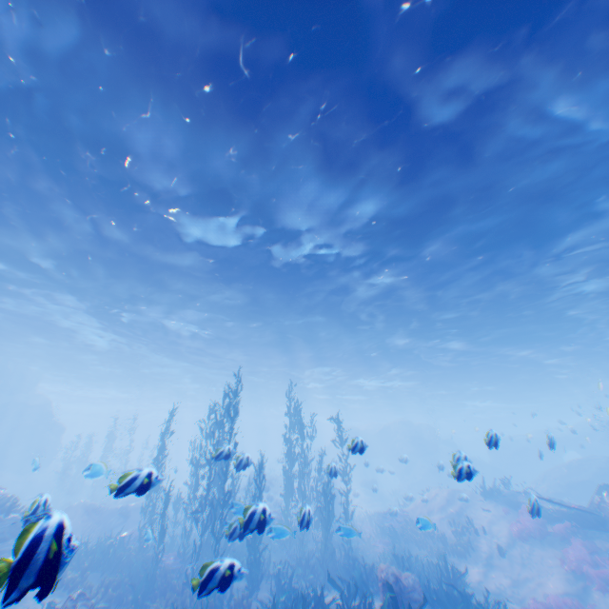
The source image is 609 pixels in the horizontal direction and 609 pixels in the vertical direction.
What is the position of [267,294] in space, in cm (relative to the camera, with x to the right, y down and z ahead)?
(-195, -53, 1623)

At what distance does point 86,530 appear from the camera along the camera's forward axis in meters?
18.1

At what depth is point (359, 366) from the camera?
2875 centimetres

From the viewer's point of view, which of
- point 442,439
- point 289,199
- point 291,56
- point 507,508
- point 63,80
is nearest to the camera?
point 291,56

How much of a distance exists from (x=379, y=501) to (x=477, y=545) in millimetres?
17324

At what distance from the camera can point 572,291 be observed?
15148 mm

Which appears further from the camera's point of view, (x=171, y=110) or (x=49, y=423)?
(x=49, y=423)

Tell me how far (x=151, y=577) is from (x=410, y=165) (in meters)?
16.9

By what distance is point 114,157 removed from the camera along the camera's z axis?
888 cm

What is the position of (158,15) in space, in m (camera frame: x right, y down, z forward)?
(-2.86, -5.66, 5.96)

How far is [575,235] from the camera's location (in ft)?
37.4

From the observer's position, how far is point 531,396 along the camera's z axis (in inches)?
1556

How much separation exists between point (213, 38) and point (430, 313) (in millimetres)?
15993

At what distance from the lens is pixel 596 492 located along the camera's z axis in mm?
13945

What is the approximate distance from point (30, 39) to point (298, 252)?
9.09 metres

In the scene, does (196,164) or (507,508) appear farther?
(507,508)

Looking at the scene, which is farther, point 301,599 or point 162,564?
point 162,564

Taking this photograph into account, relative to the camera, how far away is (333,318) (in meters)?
18.8

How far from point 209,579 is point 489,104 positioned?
35.0 feet

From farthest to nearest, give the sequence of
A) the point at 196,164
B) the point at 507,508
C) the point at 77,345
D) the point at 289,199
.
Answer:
the point at 77,345
the point at 507,508
the point at 289,199
the point at 196,164

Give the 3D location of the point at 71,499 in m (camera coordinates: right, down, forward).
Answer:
(-21.79, 18.22, 28.52)

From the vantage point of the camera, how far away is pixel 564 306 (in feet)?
54.6

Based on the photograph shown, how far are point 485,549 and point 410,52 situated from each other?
68.3ft
